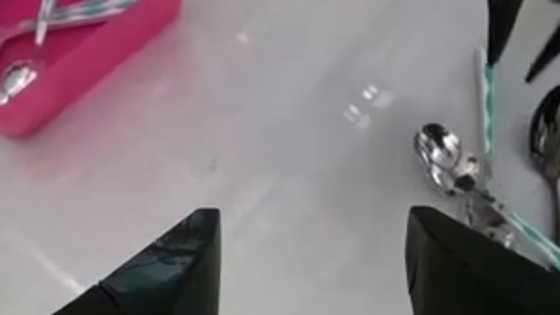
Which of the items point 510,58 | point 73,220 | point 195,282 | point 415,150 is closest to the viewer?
point 195,282

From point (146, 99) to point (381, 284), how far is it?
21.3 centimetres

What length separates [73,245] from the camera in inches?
15.76

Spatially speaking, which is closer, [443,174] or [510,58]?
[443,174]

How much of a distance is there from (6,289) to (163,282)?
356 mm

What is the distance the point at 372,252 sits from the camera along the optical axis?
0.421m

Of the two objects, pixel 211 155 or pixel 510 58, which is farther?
pixel 510 58

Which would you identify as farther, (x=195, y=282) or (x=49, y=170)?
(x=49, y=170)

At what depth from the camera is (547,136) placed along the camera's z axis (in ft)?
1.463

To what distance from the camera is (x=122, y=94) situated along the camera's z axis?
445mm

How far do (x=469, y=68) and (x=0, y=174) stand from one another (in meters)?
0.363

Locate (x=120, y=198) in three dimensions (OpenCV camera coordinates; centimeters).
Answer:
(-11.1, 2.8, 41.6)

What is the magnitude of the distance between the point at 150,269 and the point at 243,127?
1.207 feet

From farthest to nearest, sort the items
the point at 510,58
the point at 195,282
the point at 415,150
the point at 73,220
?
the point at 510,58, the point at 415,150, the point at 73,220, the point at 195,282

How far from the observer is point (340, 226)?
0.425 metres

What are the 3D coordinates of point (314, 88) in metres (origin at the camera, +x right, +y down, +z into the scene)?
(0.026, -0.053, 0.464)

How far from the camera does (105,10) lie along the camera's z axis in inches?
17.84

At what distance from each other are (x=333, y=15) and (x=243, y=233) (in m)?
0.196

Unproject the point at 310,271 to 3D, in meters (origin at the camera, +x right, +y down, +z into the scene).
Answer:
(0.020, 0.076, 0.411)

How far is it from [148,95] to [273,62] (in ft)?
0.327

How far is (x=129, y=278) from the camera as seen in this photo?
0.077 meters

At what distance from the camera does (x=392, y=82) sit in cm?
47.3

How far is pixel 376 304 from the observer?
40.8 centimetres
